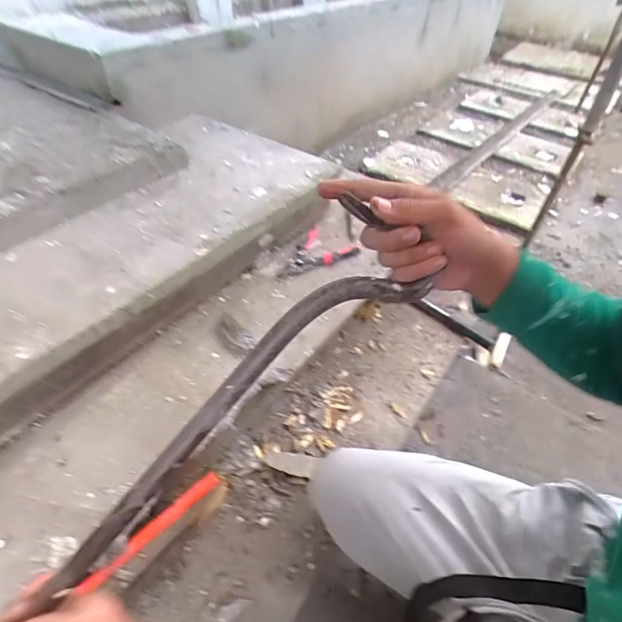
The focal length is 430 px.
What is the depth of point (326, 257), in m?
1.080
